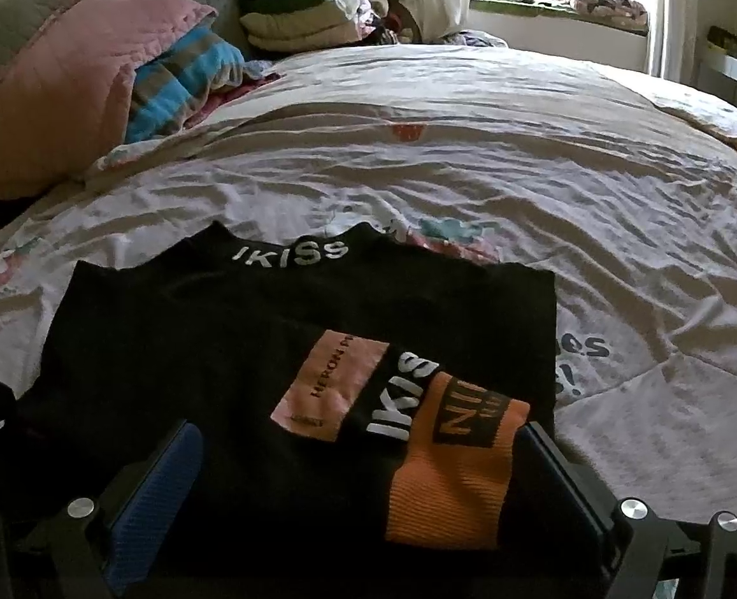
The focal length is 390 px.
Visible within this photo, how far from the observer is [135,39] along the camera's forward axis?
1.778ft

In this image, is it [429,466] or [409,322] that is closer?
[429,466]

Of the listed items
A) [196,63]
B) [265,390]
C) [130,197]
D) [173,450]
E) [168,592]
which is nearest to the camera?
[173,450]

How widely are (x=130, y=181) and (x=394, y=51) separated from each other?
3.583 ft

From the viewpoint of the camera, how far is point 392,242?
296 millimetres

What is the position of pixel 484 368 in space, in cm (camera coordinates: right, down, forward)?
(6.3, 3.6, 20.3)

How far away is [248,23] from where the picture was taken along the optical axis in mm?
1337

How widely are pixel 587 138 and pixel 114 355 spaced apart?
57.3 cm

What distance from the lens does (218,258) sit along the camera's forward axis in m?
0.300

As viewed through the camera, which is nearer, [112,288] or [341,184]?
[112,288]

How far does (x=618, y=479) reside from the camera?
15.2cm

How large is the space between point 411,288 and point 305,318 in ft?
0.239

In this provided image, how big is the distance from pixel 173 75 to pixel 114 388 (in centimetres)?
67.4

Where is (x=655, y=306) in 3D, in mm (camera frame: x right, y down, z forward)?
(206, 2, 226)

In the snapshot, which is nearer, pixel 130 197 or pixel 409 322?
pixel 409 322

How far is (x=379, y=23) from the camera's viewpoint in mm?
1486

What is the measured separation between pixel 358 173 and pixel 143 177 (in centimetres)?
32.8

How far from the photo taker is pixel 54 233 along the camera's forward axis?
416 millimetres

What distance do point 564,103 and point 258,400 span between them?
75.2cm

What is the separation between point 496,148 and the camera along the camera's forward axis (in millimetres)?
424

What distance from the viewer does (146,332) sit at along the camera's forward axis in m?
0.242

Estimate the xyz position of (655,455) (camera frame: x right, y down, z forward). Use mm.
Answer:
(157, 82, 157)

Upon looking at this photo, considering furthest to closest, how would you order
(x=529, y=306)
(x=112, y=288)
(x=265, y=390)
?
(x=112, y=288) → (x=529, y=306) → (x=265, y=390)
